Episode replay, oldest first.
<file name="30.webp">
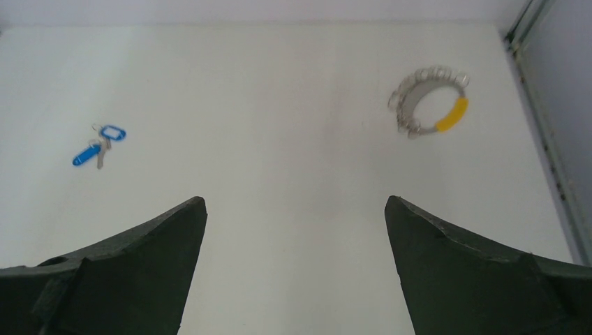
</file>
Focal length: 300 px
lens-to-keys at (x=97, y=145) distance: 49.7 centimetres
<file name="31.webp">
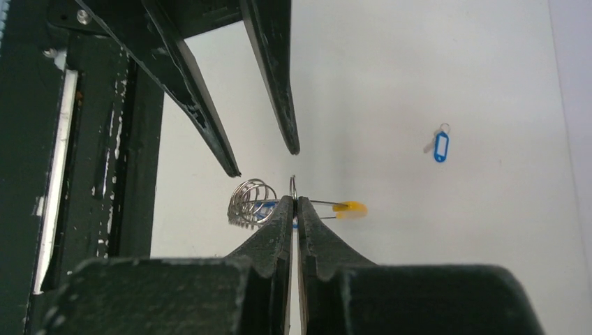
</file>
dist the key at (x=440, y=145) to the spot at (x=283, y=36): 41.1 centimetres
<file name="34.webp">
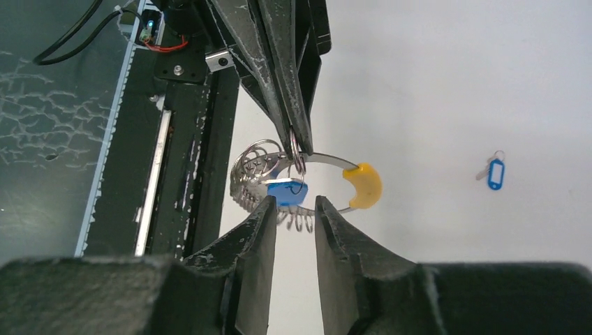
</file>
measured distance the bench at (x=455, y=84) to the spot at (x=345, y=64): 18.4 centimetres
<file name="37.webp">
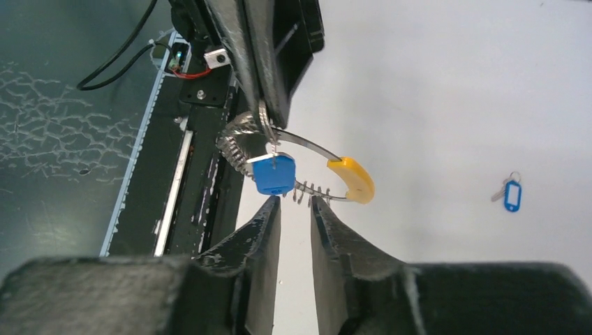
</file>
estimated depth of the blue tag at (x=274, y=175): 15.7 centimetres
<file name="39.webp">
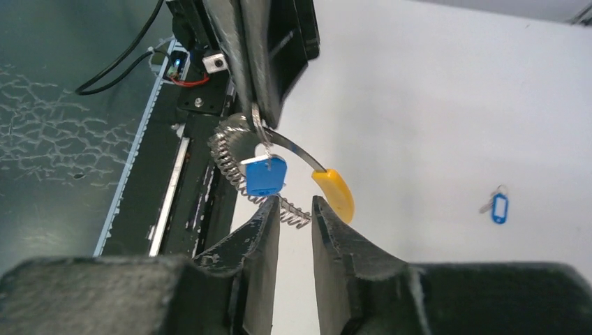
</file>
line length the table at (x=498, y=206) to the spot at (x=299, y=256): 31.4 centimetres
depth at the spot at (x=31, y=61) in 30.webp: 63.6 centimetres
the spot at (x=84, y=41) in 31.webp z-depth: 33.2 centimetres
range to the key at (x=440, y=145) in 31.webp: 46.2 centimetres
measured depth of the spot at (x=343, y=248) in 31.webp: 8.4 centimetres
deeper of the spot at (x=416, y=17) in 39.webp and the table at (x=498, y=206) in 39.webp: The spot at (x=416, y=17) in 39.webp
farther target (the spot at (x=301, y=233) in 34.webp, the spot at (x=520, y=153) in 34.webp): The spot at (x=520, y=153) in 34.webp
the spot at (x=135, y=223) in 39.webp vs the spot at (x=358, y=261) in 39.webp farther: The spot at (x=135, y=223) in 39.webp
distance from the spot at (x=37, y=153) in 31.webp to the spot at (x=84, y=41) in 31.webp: 13.2 centimetres
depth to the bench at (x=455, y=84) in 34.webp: 48.7 centimetres
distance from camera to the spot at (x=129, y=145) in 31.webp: 33.8 centimetres
